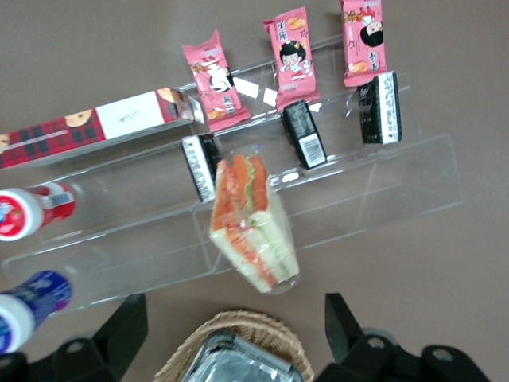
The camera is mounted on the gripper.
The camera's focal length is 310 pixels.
how much do we translate the arm in the plane perpendicular to the gripper's axis to target the small black packet at [303, 134]
A rough figure will do.

right: 6 cm, up: 9 cm

Tell me how much farther the gripper must advance to line up with the small black packet at [303, 134]. A rough figure will do.

19 cm

